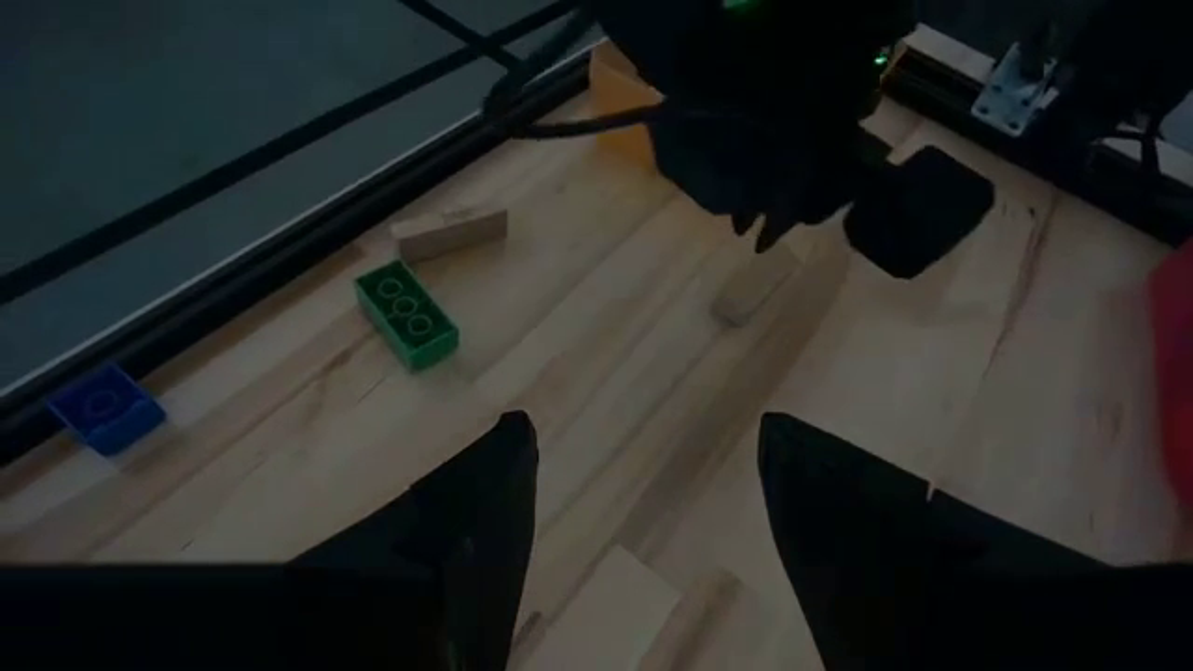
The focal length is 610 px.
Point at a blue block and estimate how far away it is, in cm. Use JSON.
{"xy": [109, 412], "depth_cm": 28.7}
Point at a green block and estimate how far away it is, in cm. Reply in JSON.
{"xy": [416, 327], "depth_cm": 34.9}
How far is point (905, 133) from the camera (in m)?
0.570
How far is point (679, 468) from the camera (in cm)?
34.2
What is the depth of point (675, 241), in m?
0.441
